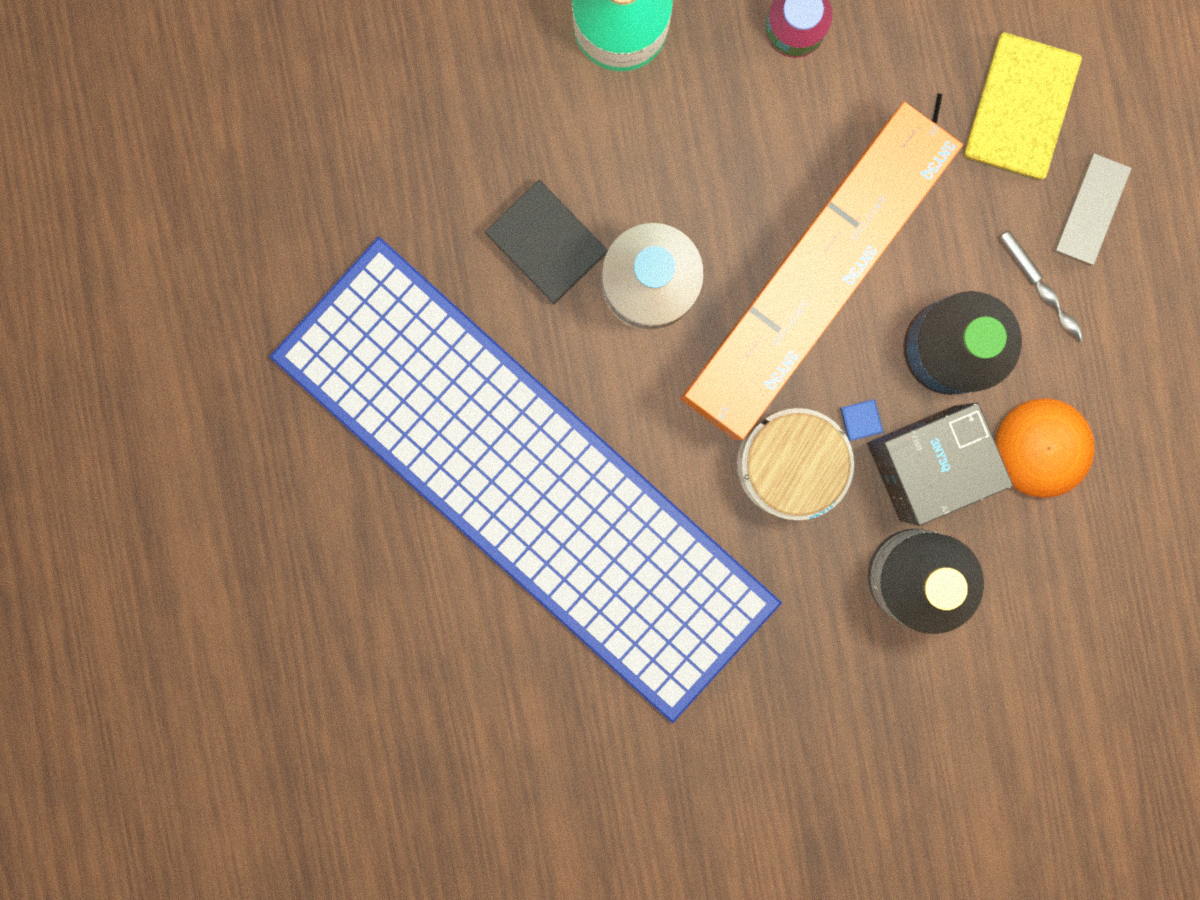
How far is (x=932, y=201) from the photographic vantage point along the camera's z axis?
10.857 ft

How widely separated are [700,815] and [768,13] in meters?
0.64

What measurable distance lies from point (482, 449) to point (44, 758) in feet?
1.41

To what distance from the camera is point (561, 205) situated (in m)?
3.27

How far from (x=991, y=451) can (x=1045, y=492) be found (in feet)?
0.55

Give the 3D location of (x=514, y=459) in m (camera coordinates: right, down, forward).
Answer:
(-0.068, 0.008, 3.293)

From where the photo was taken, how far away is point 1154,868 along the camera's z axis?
3310mm

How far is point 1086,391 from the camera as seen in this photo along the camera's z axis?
3.31 metres

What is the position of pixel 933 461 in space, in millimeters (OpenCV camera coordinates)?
(250, 9, 3102)

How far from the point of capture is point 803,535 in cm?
331.0

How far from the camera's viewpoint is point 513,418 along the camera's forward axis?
3.29 meters

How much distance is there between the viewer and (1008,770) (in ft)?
10.86

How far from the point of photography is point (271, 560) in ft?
10.86

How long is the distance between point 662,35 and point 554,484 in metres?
0.37
